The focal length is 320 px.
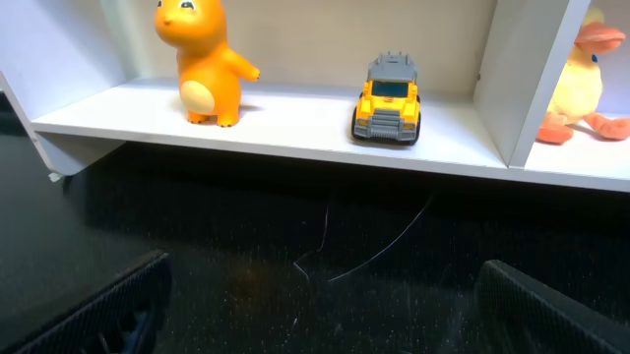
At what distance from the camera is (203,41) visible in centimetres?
29.6

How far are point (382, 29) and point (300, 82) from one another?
13.6 centimetres

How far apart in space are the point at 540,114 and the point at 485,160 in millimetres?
55

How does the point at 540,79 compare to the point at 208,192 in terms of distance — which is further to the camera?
the point at 208,192

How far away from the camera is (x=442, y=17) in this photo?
1.270 feet

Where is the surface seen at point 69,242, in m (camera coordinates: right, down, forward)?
(-0.255, 0.069, 0.337)

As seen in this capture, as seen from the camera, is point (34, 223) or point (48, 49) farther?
point (48, 49)

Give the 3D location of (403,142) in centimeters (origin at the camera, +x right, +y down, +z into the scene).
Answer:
(9.1, -3.4, 30.4)

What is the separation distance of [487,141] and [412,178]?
0.120 m

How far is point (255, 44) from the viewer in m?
0.464

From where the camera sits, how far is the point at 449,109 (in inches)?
15.18

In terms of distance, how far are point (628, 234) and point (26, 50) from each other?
699 millimetres

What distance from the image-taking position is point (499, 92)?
31.5 centimetres

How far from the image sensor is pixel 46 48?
0.398 m

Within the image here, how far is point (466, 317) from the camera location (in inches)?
9.95

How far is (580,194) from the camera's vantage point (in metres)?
0.379

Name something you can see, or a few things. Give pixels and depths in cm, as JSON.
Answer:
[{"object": "plush duck", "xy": [589, 74], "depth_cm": 29.9}, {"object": "white shelf", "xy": [294, 134], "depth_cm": 33.4}, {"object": "yellow-and-grey toy truck", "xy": [389, 98], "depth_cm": 28.7}, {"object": "divider", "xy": [518, 79], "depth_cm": 27.2}, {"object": "black counter", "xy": [325, 235], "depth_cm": 33.5}]

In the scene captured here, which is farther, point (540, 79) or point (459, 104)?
point (459, 104)
